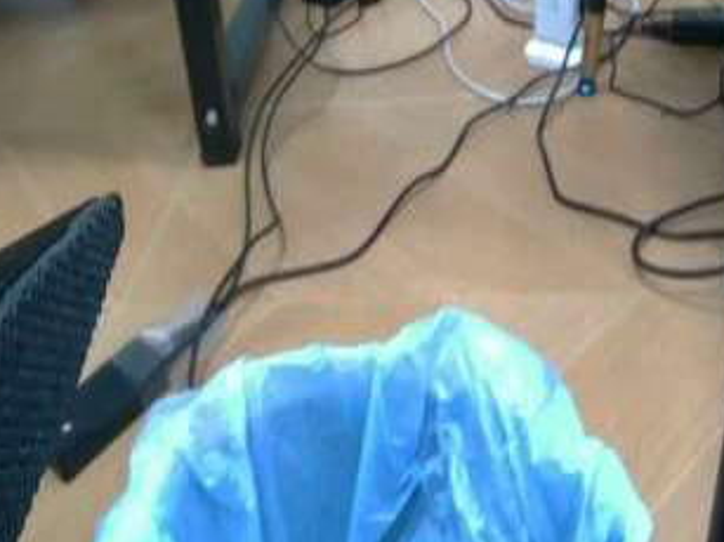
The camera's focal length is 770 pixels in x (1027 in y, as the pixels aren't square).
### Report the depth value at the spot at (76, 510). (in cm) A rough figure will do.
71 centimetres

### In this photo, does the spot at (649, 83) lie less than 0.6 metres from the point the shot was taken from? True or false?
false

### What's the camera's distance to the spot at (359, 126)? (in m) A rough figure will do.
1.13 metres

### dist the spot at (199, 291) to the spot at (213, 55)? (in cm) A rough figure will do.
26 centimetres

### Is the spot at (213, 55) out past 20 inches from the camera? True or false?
true

